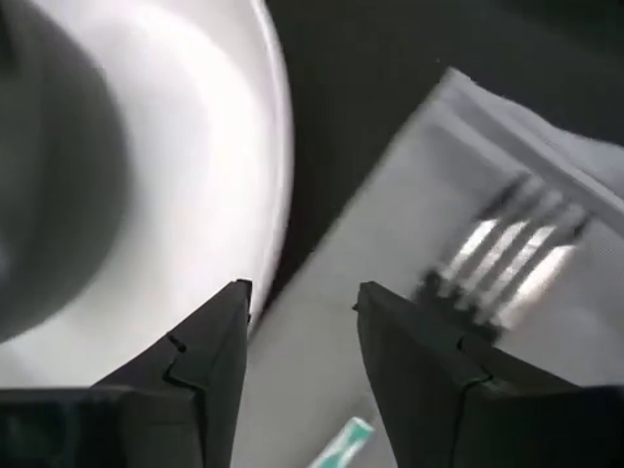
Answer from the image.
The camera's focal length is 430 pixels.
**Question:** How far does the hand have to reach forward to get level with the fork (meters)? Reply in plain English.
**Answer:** About 0.024 meters, forward only.

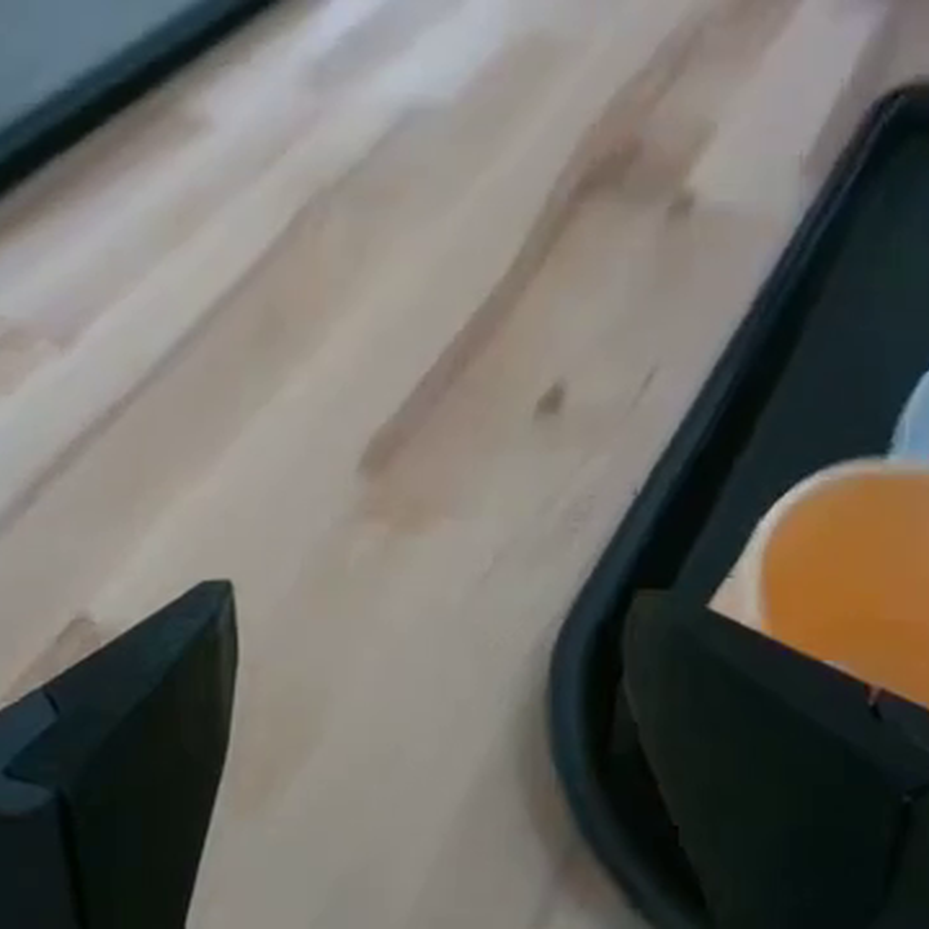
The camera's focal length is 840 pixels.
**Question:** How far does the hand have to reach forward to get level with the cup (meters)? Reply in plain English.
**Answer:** About 0.082 meters, forward only.

